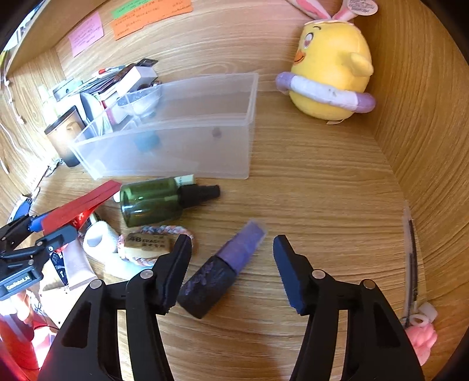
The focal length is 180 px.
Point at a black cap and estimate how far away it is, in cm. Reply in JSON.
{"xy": [193, 195], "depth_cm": 16.6}
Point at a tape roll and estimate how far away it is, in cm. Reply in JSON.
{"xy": [100, 241], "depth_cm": 14.5}
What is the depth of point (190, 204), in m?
0.166
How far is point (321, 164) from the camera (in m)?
0.196
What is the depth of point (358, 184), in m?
0.171
